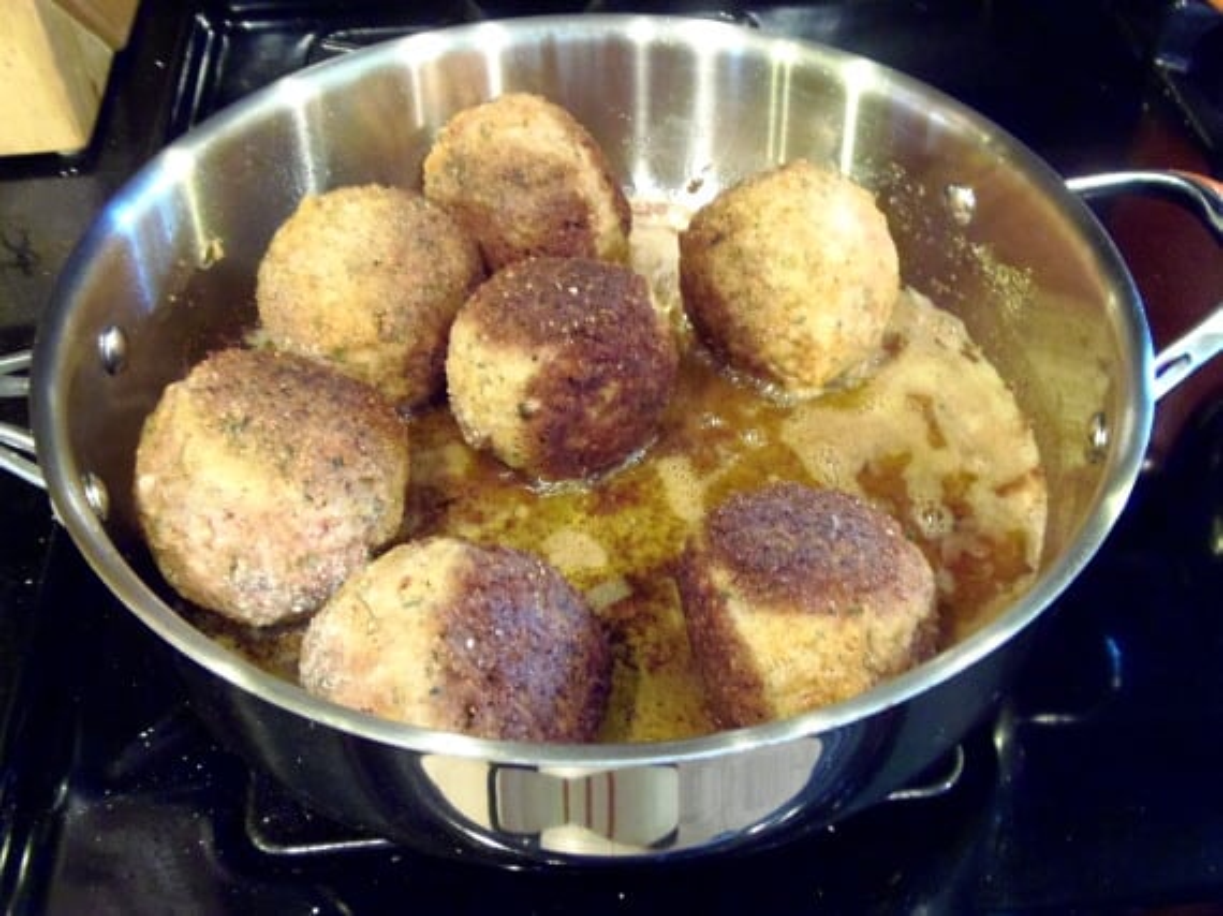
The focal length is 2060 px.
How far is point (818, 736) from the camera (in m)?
0.448
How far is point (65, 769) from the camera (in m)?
0.544
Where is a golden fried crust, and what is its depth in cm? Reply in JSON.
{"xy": [462, 644], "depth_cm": 48.5}
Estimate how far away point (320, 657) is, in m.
0.495
